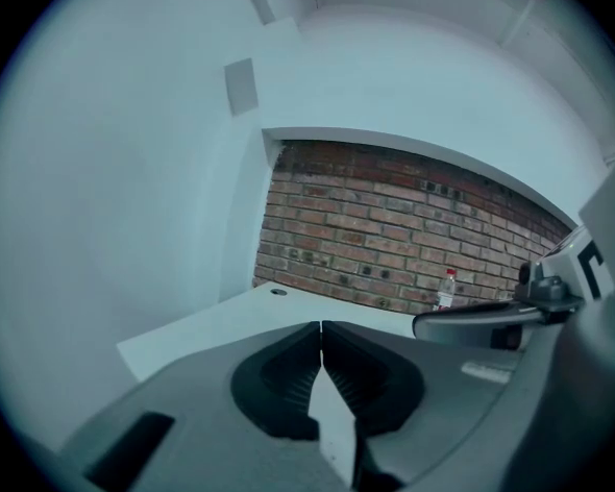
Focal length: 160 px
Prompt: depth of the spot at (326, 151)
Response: 64.3 cm

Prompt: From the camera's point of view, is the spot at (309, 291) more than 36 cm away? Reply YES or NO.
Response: YES

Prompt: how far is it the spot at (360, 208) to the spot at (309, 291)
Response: 40.5 cm

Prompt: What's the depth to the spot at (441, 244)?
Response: 52.2 cm

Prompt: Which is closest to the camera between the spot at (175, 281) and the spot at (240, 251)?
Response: The spot at (175, 281)

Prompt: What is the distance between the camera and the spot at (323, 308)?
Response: 52.8 cm

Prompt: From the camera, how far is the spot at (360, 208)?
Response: 61.0 cm

